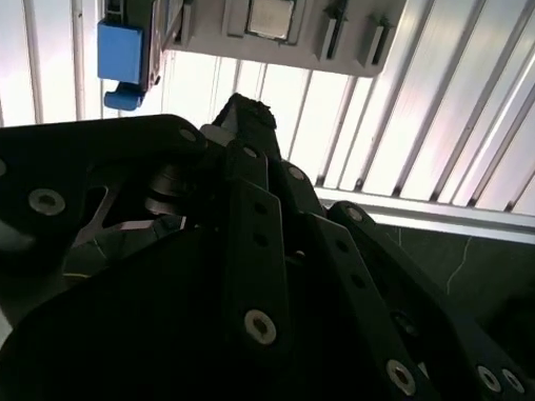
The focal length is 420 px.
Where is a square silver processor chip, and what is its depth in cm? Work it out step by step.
Pixel: (271, 11)
Opposite edges: (250, 12), (291, 19)
Size in pixels = sqrt((291 - 250)^2 + (19 - 12)^2) = 42 px
Physical size ≈ 3.3 cm
Depth = focal length * physical size / size in pixels = 420 * 3.3 / 42 = 33.0 cm
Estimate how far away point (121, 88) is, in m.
0.205
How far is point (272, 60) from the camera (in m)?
0.350
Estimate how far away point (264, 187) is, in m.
0.114
